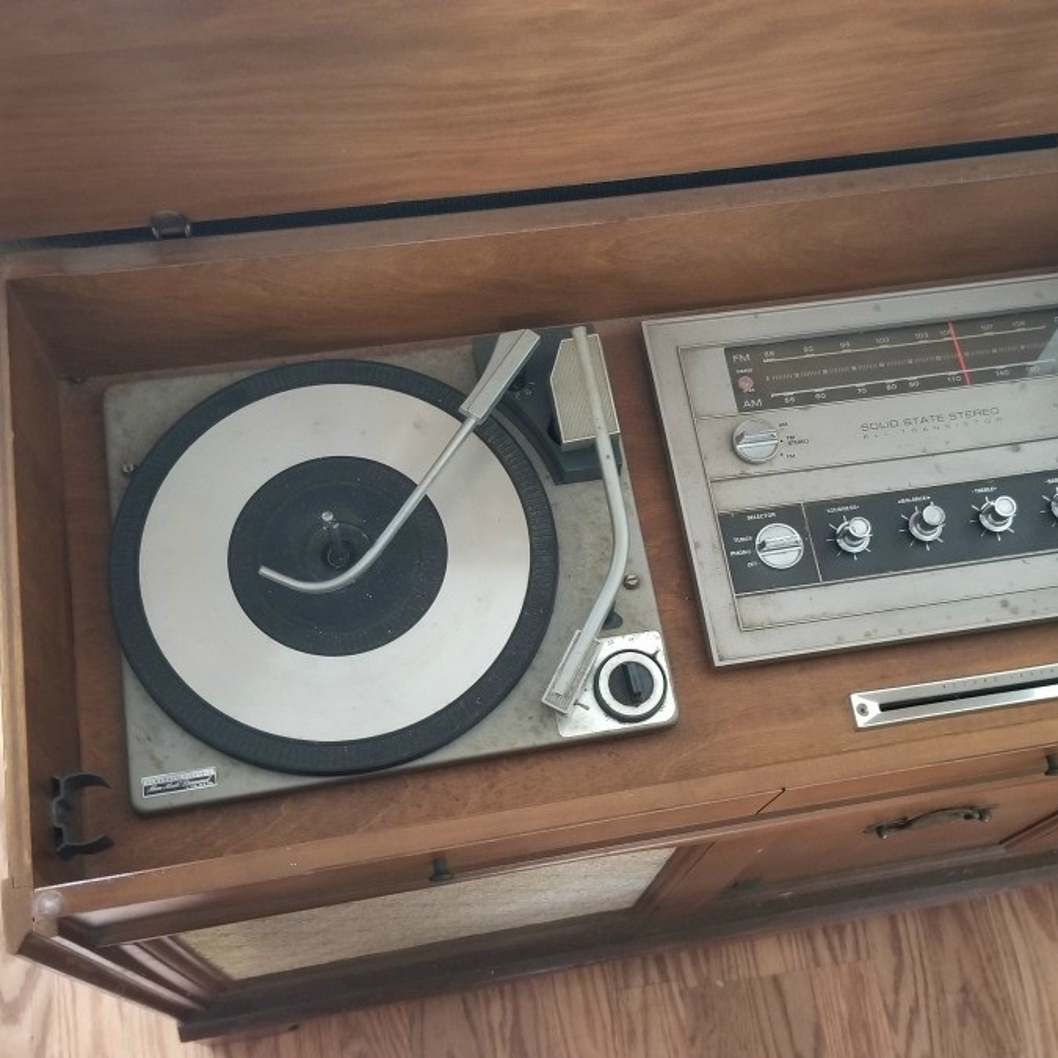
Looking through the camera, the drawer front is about 109.0 cm away.
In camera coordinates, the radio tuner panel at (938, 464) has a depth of 105.5 cm.
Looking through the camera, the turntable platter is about 100.1 cm away.
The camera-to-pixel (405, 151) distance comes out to 94.4 cm.
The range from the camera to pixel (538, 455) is 104.8 cm.
